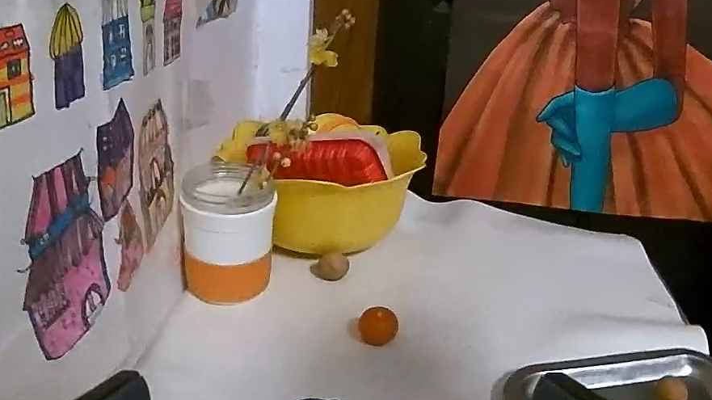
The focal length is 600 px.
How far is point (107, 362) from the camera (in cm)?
36.4
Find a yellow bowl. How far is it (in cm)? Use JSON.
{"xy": [319, 216], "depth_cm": 55.9}
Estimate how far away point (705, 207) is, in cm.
96.6
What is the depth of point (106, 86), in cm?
33.0
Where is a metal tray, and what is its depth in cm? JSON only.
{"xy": [625, 376], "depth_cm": 43.8}
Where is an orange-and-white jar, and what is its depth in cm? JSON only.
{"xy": [225, 220], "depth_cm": 47.9}
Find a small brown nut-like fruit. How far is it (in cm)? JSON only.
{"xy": [328, 267], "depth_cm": 56.5}
